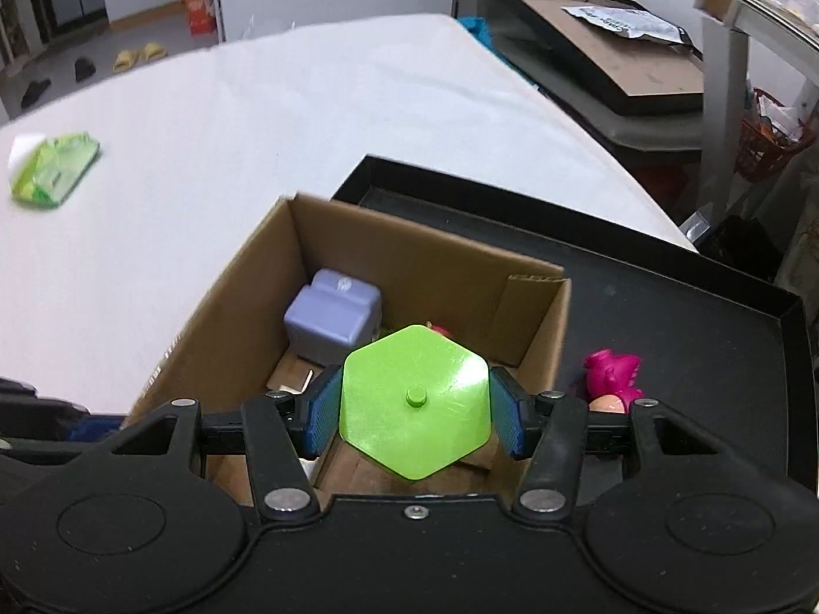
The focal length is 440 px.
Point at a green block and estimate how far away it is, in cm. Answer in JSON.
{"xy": [415, 410], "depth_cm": 12.3}
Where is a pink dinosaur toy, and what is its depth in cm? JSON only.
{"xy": [612, 375], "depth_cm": 22.7}
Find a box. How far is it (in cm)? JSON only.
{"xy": [200, 20], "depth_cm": 161.8}
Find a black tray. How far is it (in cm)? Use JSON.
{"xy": [719, 339], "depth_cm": 27.3}
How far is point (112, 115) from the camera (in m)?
0.441
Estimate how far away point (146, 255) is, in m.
0.299
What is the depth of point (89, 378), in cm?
22.8
